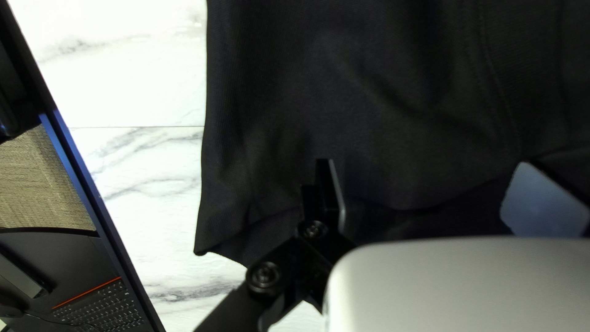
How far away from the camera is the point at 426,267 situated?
7.1 cm

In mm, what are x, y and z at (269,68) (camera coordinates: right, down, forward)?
(-9, -47, 155)

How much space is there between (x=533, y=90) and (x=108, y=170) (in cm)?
23.9

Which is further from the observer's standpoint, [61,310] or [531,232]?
[61,310]

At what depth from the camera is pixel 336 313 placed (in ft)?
0.215

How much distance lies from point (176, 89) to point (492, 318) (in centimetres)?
16.8

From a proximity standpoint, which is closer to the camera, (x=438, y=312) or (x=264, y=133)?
(x=438, y=312)

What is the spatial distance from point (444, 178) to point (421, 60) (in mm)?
56

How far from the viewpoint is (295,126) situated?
16.8cm

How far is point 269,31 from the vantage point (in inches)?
5.75

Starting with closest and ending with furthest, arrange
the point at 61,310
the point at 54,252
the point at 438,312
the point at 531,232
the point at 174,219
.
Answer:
the point at 438,312 < the point at 531,232 < the point at 174,219 < the point at 54,252 < the point at 61,310

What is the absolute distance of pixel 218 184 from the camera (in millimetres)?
180

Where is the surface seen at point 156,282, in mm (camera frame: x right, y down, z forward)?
(-111, 98, 273)

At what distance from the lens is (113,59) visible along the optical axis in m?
0.172

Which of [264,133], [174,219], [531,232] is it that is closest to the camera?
[531,232]

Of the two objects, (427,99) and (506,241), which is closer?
(506,241)

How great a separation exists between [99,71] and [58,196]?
1722 mm

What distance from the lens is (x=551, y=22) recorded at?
130 millimetres

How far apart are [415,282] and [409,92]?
101mm

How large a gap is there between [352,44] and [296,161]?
65 mm

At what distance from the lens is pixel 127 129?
19.5cm

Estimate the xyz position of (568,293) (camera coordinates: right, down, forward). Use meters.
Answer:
(0.056, 0.025, 0.064)

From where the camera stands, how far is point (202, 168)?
182 millimetres
